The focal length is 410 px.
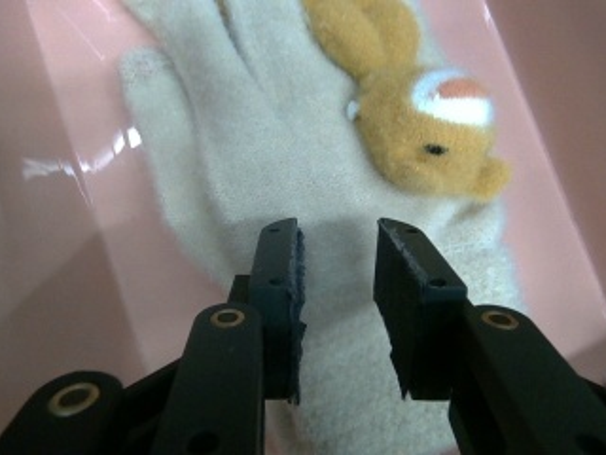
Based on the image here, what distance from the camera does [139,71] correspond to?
126mm

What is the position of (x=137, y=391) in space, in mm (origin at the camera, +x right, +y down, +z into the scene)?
(-25, 25, 62)

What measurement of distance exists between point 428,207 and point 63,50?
0.472 ft

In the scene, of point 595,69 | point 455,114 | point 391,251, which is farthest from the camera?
point 595,69

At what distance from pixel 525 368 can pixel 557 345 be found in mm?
132

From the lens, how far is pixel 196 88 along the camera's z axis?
109 mm

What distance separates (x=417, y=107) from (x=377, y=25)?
31 mm

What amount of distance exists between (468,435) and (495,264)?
5.8 centimetres

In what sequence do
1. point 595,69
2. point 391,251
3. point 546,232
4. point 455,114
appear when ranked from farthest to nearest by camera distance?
1. point 546,232
2. point 595,69
3. point 455,114
4. point 391,251

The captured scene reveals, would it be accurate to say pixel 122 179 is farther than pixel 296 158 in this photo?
Yes

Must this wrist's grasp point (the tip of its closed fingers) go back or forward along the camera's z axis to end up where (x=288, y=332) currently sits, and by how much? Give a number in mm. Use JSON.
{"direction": "back", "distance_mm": 43}

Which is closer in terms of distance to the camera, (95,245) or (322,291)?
(322,291)

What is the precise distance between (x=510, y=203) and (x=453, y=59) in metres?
0.063

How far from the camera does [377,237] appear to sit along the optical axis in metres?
0.093

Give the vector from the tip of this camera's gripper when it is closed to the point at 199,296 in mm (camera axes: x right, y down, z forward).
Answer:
(-47, 18, 36)

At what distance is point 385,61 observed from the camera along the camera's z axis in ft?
0.370

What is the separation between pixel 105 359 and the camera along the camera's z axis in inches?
5.05

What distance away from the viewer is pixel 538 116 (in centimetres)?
16.4

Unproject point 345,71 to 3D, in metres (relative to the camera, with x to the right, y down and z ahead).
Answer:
(0.012, -0.043, 0.113)

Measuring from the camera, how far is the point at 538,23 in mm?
151

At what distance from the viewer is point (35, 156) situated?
127 millimetres

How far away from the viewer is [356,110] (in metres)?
0.102

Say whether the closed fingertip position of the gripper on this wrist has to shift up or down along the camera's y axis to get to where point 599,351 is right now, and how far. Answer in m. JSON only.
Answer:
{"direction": "down", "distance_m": 0.042}

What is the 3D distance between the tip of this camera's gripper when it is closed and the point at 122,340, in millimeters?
83

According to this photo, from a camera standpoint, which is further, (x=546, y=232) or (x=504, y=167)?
(x=546, y=232)

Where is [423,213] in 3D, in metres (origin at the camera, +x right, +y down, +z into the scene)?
(0.030, -0.004, 0.102)

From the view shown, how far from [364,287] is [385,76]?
5.3 cm
